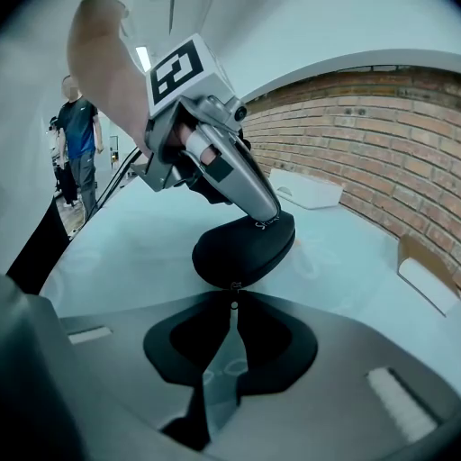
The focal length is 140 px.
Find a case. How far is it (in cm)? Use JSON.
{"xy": [239, 253], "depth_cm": 13.0}
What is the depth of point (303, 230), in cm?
26.6
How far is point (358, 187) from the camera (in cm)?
46.0
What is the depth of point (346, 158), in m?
0.487
